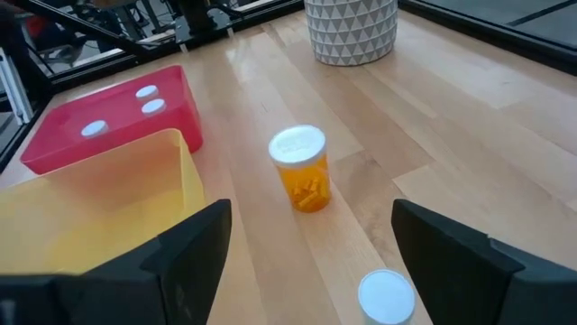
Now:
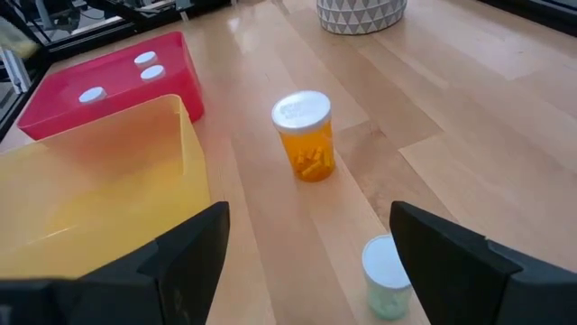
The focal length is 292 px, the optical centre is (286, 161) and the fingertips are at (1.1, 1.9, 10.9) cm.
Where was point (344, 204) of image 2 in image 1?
[341, 234]
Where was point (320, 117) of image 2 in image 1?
[315, 151]
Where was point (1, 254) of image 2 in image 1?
out of view
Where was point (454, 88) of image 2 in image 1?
[444, 118]
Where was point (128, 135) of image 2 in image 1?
[129, 169]
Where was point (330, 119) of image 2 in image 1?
[325, 152]
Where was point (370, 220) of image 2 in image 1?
[366, 252]
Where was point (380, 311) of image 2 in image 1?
out of view
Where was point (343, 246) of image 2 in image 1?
[341, 277]
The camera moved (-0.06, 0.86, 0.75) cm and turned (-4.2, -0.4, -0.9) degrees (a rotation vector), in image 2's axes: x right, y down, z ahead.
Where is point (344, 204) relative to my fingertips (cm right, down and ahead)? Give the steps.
In image 1: (341, 234)
Lens distortion: small, but the point shifts too little to triangulate reliably
Depth: about 23.1 cm
Right of the camera = (x - centre x) * depth / focal length = (344 - 286) * 23.1 / 292 = 4.6 cm
Down from the camera = (y - centre y) * depth / focal length = (204 - 161) * 23.1 / 292 = 3.4 cm
Offset = (right, down, depth) - fingertips = (4.6, 3.4, 23.1) - (1.1, 1.9, 10.9) = (3.5, 1.5, 12.2) cm
Is that point where the fingertips would close? no
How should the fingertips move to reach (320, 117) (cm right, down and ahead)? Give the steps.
In image 1: (315, 151)
Lens distortion: small
Corrected for the turn = (315, 151) rotated by (4.2, 0.4, 0.9) degrees = (318, 130)
Shift in y = 130 - 117 = 13 px
Pixels from centre = 130 - 161 = -31 px
Depth = (focal length * move down - pixels from centre * move ahead) / shift = (292 * 0.86 - (-31) * 0.75) / 13 = (251.12 - (-23.25)) / 13 = 274.37 / 13 = 21.1 cm
Right of the camera = (x - centre x) * depth / focal length = (320 - 286) * 21.1 / 292 = 2.5 cm
Down from the camera = (y - centre y) * depth / focal length = (117 - 161) * 21.1 / 292 = -3.2 cm
Offset = (right, down, depth) - fingertips = (2.5, -3.2, 21.1) - (1.1, 1.9, 10.9) = (1.4, -5.1, 10.2) cm
Is that point where the fingertips would close? no
